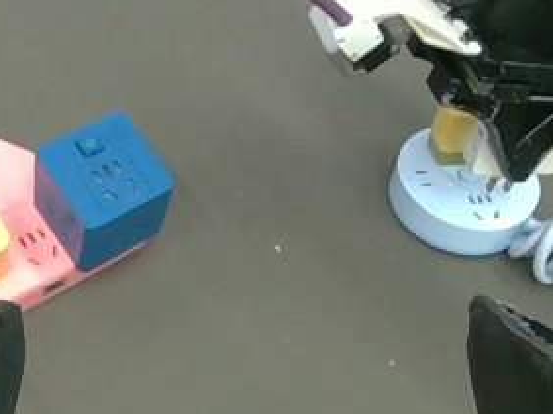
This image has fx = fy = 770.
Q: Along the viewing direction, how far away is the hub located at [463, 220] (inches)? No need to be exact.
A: approximately 20 inches
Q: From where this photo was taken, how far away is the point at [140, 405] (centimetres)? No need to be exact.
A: approximately 43 centimetres
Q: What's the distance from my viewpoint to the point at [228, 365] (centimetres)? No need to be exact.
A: approximately 46 centimetres
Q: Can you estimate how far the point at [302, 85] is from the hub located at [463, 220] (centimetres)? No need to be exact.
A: approximately 18 centimetres
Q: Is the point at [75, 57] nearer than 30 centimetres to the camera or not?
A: no
